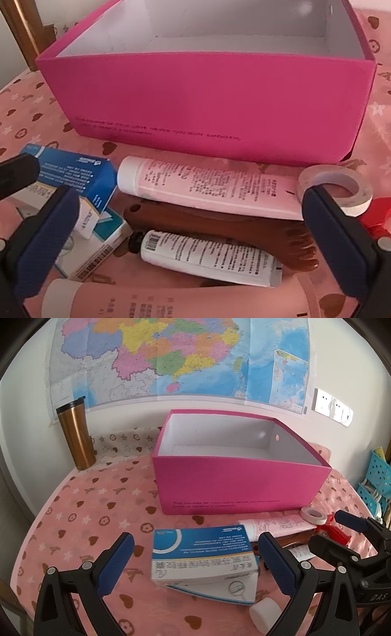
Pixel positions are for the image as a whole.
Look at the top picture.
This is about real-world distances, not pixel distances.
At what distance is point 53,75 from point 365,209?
0.951 ft

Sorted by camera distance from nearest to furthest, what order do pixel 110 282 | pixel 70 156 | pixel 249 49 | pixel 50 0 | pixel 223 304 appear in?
pixel 223 304 < pixel 110 282 < pixel 70 156 < pixel 249 49 < pixel 50 0

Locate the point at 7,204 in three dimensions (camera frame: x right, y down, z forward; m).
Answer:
(-0.199, 0.058, 0.234)

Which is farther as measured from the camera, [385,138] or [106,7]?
[106,7]

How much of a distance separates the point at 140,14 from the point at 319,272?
0.410 metres

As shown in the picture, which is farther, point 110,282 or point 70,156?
point 70,156

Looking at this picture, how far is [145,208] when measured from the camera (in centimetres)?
19.8

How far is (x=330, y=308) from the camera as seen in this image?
0.135 m

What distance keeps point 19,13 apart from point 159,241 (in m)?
0.493

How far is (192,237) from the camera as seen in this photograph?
0.177m

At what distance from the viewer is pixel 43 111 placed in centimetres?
34.6

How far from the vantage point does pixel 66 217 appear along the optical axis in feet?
0.307

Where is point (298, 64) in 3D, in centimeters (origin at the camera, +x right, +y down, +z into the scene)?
(6.1, -5.4, 14.1)

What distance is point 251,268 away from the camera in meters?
0.153

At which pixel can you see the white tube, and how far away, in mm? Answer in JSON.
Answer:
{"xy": [208, 259], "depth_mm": 160}

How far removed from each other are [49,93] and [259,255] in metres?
0.388

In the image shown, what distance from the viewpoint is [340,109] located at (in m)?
0.156

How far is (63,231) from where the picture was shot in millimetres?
91
